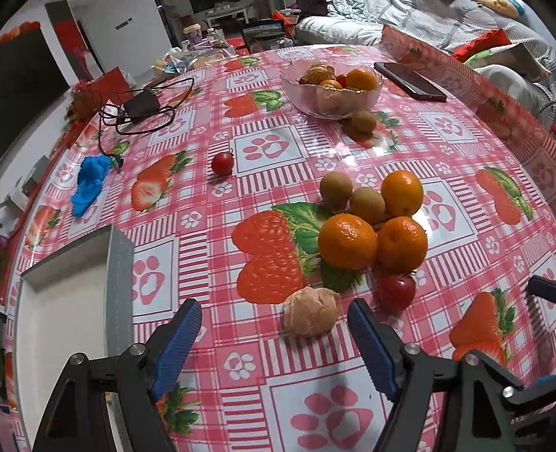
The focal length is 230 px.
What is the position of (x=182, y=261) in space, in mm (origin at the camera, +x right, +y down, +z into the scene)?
(-75, 27, 169)

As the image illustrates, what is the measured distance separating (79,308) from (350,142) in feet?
1.055

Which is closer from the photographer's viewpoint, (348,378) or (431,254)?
(348,378)

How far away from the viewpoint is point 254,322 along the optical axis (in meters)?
0.137

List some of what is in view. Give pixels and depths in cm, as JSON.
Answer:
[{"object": "table", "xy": [449, 142], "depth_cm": 21.1}, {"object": "oranges", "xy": [347, 242], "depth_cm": 12.8}]

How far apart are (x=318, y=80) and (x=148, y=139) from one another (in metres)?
0.256

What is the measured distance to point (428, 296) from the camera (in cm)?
12.7

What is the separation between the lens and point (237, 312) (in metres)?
0.142

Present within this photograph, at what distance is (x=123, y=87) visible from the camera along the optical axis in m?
1.898

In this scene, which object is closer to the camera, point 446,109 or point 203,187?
point 203,187

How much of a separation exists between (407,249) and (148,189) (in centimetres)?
25.2

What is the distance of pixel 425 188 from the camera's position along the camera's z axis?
6.96 inches

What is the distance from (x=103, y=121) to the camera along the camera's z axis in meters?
0.395

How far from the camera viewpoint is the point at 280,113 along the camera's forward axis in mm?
269

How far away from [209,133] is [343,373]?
283mm

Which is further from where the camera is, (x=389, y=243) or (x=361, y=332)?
(x=389, y=243)

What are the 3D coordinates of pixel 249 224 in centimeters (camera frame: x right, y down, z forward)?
(-2.2, -0.1, 18.0)

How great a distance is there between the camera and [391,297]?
119mm
